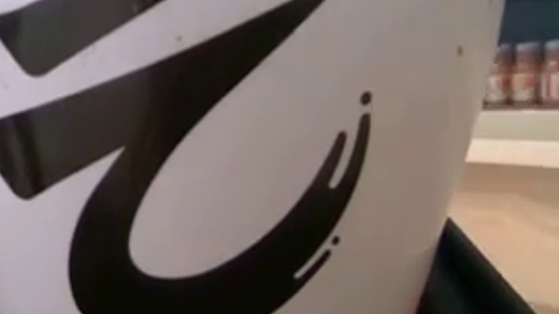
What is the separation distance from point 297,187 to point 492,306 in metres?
0.04

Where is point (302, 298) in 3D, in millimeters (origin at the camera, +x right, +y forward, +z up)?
(2, 75, -16)

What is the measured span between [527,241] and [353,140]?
64.5 cm

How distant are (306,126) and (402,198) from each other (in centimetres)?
1.6

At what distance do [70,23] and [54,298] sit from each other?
32mm

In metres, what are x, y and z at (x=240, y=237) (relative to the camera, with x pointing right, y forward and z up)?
(-0.004, 0.069, -0.008)

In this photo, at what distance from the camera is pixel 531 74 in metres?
2.01

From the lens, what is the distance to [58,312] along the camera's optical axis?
0.239 feet

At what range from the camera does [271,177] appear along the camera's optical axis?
0.07m

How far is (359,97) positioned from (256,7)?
0.01 meters

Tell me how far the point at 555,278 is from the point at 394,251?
63.0cm

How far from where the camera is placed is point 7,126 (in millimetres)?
66

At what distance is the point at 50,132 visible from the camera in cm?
6.5

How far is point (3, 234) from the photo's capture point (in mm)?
72

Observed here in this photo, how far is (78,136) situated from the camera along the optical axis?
6.4 centimetres

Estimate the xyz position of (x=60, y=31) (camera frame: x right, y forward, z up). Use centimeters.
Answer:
(-2.1, 6.1, 1.2)

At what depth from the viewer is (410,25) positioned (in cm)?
6.8

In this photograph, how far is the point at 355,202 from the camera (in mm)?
73
